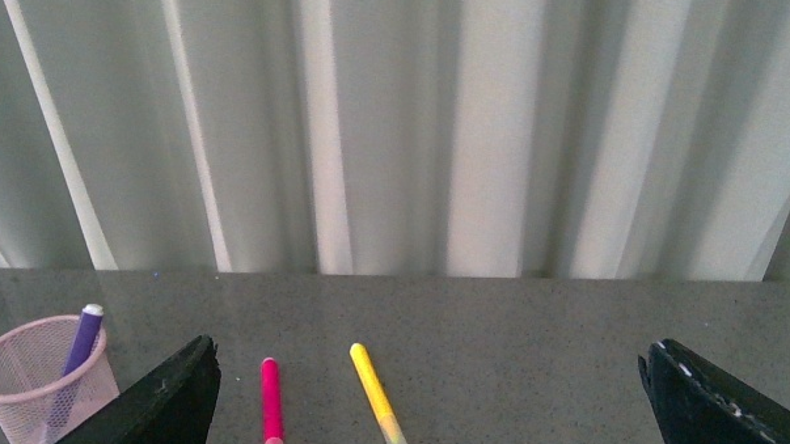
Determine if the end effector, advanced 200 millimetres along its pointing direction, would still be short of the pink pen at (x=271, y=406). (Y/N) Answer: Y
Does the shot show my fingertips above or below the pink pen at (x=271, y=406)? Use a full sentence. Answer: In the shot, the fingertips are above the pink pen at (x=271, y=406).
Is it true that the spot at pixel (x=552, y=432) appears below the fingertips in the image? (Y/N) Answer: Y.
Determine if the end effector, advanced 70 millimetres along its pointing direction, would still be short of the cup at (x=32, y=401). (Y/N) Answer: Y
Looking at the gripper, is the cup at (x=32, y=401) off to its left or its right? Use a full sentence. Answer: Compared with the jaws, the cup at (x=32, y=401) is off to the left.
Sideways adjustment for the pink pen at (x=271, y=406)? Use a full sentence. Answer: To line the gripper up with the pink pen at (x=271, y=406), it needs to move 10.3 centimetres to the left.
